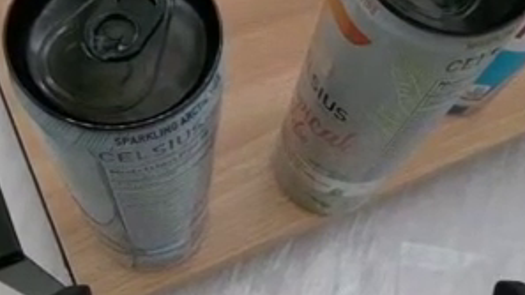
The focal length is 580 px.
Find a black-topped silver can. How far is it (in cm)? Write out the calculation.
Position in the image: (112, 23)
Edges: (23, 105), (220, 105)
Size in the image = 220 - 23 = 197 px
Real size ~ 4.9 cm
Depth = focal length * real size / size in the image = 580 * 4.9 / 197 = 14.4 cm
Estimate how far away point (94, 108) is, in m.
0.141
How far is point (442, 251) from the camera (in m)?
0.343
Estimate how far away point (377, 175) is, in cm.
25.5
